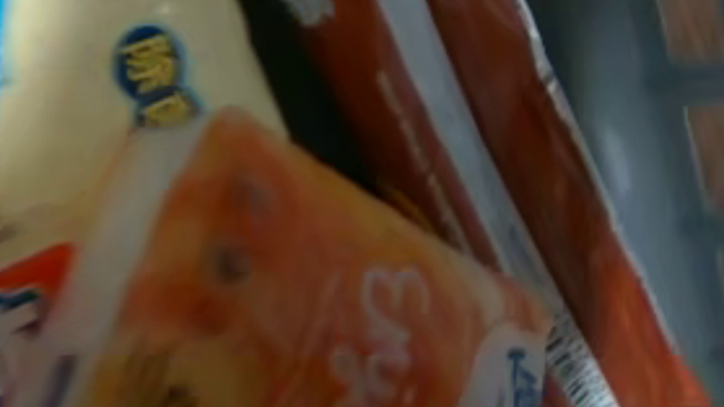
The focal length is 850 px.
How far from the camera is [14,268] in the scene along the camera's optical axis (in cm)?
10.6

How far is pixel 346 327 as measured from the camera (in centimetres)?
10.8

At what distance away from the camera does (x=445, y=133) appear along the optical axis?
0.161m

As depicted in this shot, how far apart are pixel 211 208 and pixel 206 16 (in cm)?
3.8

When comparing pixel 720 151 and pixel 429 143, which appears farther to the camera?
pixel 720 151

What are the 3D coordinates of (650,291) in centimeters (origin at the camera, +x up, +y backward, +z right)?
(-1.9, -19.6, 6.3)

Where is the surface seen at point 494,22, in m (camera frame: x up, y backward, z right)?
(0.035, -0.164, 0.025)

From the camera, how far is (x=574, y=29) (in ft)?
0.597

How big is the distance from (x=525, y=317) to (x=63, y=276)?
2.74 inches

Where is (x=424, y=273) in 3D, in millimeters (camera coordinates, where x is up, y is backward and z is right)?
(-10, -118, 8)

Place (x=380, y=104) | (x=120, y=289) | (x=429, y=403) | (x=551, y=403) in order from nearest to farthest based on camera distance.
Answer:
(x=120, y=289) < (x=429, y=403) < (x=380, y=104) < (x=551, y=403)

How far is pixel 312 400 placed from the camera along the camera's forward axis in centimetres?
10.4

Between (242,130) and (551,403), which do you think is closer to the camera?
(242,130)

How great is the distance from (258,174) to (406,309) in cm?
2.8

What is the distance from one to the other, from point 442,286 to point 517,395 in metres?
0.023

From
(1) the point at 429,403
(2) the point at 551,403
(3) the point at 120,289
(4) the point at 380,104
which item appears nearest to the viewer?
(3) the point at 120,289

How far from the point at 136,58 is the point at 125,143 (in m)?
0.013

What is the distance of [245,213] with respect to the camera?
101mm

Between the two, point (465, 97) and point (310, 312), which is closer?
point (310, 312)

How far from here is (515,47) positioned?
0.550 feet

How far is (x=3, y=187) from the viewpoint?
0.104 meters

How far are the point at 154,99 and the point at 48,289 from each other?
30 mm

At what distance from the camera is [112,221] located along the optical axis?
0.105 m
